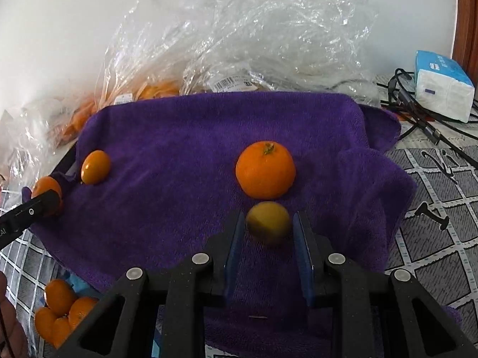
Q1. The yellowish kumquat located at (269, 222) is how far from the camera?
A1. Close to 0.11 metres.

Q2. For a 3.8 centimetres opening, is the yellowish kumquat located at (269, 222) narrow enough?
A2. yes

